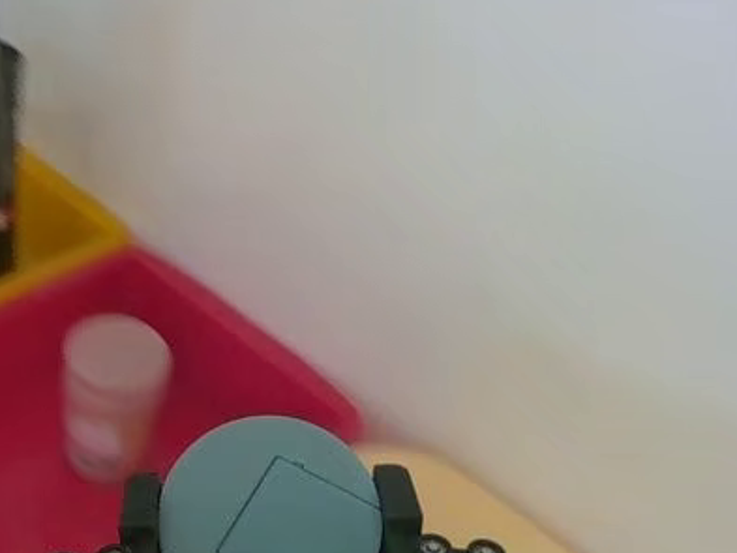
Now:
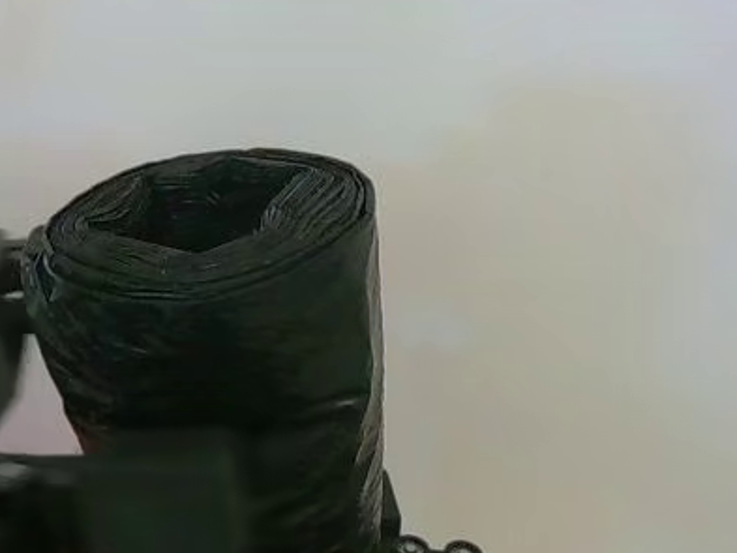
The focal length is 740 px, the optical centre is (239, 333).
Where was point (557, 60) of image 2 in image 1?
out of view
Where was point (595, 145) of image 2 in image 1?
out of view
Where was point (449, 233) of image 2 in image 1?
out of view
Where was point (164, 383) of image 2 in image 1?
moved
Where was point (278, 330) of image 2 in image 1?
moved
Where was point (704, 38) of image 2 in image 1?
out of view
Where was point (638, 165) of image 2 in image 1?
out of view
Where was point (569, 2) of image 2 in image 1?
out of view
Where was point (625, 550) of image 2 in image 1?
out of view
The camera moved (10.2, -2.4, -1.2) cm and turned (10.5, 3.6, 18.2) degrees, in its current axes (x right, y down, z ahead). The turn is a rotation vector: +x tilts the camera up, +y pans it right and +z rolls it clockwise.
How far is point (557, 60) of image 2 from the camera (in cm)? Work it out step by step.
In image 1: out of view, so can't triangulate
Depth by eye ~ 20.6 cm
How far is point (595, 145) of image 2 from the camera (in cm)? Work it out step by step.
In image 1: out of view, so can't triangulate
Depth by eye ~ 21.2 cm
